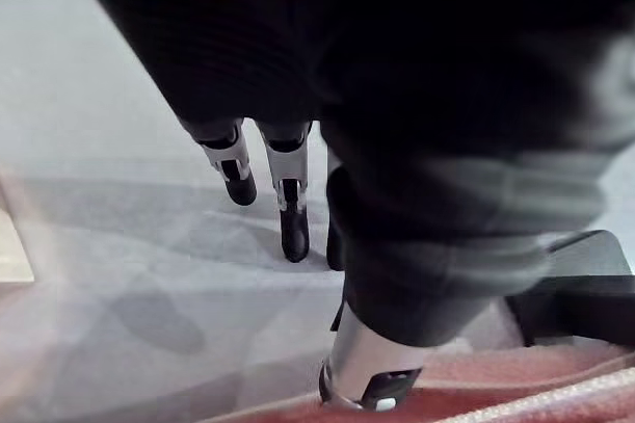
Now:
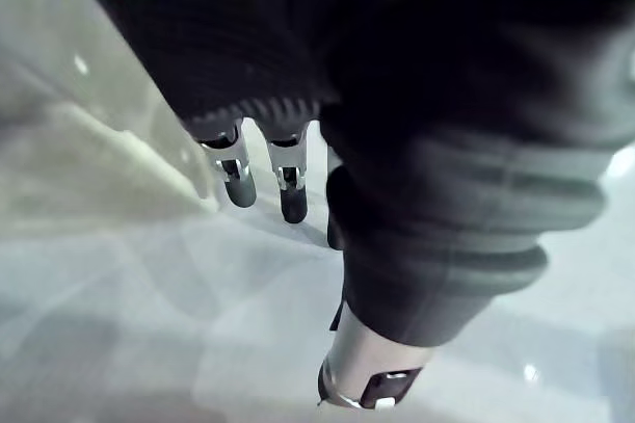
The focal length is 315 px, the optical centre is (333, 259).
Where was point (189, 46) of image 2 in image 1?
on the gripper
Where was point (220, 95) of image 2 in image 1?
on the gripper
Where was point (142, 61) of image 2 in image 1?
on the gripper
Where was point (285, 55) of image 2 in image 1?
on the gripper
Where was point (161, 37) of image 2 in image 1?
on the gripper
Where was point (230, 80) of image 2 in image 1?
on the gripper
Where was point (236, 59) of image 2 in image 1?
on the gripper
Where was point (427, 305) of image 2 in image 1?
on the gripper
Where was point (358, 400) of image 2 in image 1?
on the gripper
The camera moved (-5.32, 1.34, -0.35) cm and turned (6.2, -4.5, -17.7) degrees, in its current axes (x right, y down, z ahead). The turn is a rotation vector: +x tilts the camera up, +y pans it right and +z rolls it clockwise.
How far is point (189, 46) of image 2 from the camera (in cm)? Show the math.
Same point in image 1: it moves with the camera, so can't triangulate
Estimated depth ≈ 6.9 cm
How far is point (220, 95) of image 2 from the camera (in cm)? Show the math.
Same point in image 1: it moves with the camera, so can't triangulate
Estimated depth ≈ 8.1 cm
